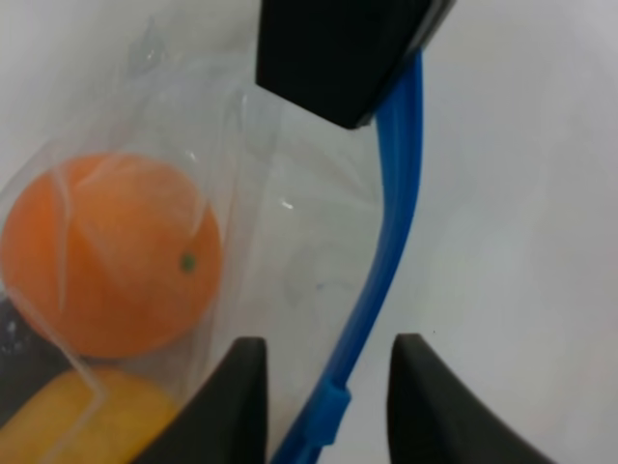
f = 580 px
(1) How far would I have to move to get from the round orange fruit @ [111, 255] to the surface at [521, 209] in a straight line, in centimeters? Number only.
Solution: 16.5
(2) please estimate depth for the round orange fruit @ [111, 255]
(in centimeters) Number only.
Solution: 24.5
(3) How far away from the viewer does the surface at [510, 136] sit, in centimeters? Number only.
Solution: 22.9
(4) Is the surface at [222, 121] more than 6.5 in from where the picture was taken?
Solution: yes
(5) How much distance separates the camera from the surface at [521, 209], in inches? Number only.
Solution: 8.7
